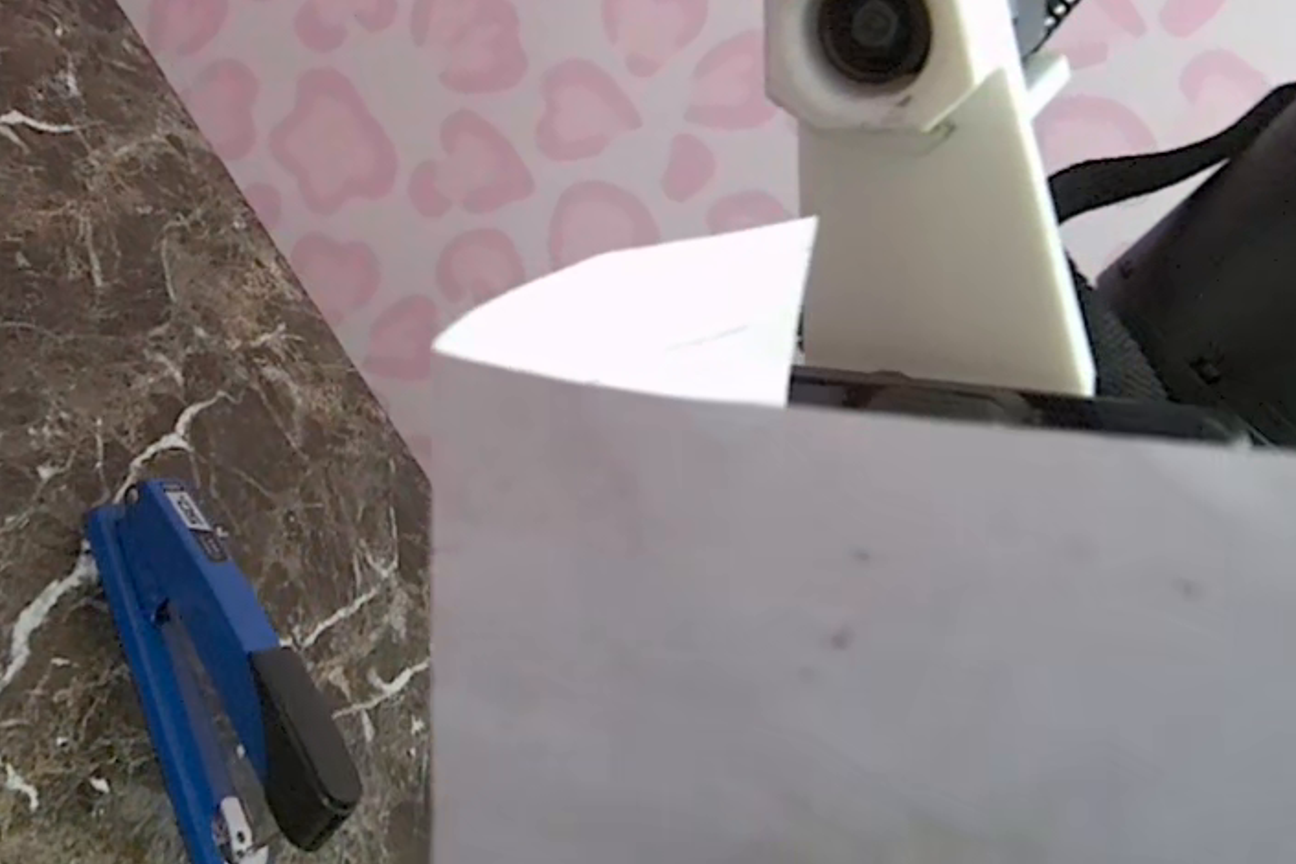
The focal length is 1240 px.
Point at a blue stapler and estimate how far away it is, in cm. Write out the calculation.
Location: (243, 738)
Endpoints: (144, 713), (299, 655)
Size in the image = sqrt((299 - 144)**2 + (713 - 655)**2) = 165 px
True size ~ 6.4 cm
Depth = focal length * true size / size in the image = 1240 * 6.4 / 165 = 48.1 cm
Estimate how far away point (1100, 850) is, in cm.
9.1
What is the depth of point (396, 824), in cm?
55.6
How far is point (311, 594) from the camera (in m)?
0.60
